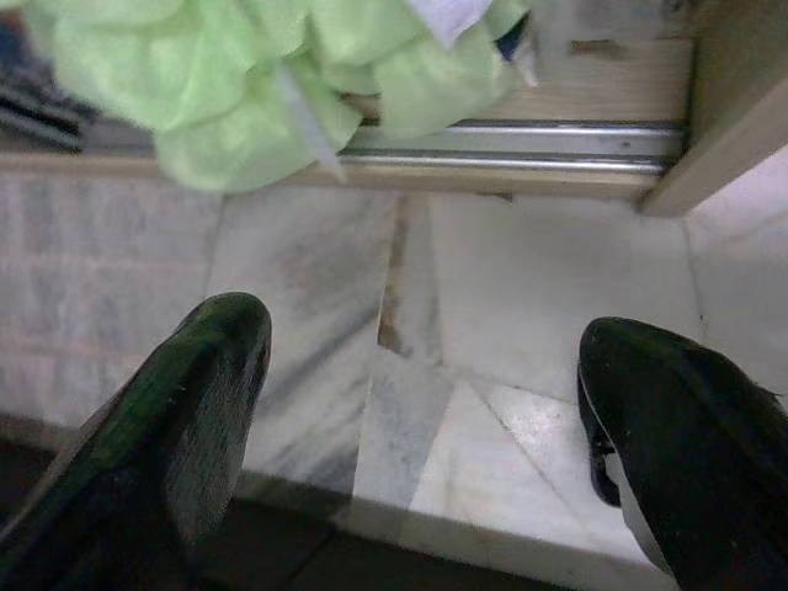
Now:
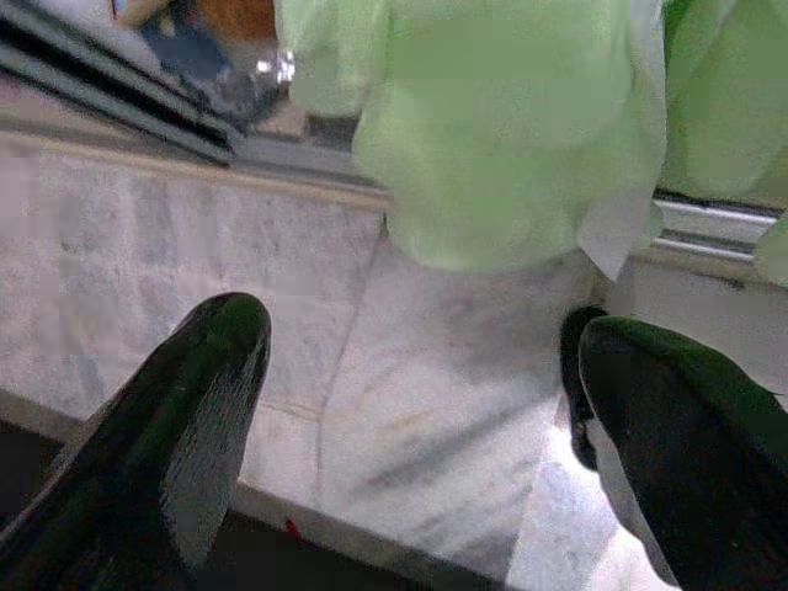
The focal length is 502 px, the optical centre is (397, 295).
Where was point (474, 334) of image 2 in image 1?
[306, 274]
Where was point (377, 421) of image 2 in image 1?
hidden
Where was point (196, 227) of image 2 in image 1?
[74, 216]
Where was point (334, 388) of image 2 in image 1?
hidden
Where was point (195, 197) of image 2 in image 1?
[71, 190]
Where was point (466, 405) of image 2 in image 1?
[305, 339]
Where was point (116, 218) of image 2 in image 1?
[7, 218]
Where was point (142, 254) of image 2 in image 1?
[30, 247]
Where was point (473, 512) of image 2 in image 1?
[321, 435]
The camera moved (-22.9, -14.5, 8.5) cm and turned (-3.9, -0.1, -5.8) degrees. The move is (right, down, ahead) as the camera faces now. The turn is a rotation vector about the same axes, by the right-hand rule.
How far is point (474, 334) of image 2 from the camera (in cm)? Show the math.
Match in image 1: (306, 274)
Lens distortion: small
Without the rotation = (306, 274) rotated by (3.9, 0.1, 5.8) degrees = (311, 231)
Parallax in x = 311 − 474 = -163 px
Pixels from centre = 311 − 397 = -86 px
Depth = (focal length × move right − pixels from centre × move ahead) ÷ parallax = (502 × (-22.9) − (-86) × 8.5) ÷ (-163) = (-11495.8 − (-731)) ÷ (-163) = -10764.8 ÷ (-163) = 66.0 cm
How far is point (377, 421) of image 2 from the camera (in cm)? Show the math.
Match in image 1: hidden, so can't triangulate
Depth by eye ≈ 69.6 cm
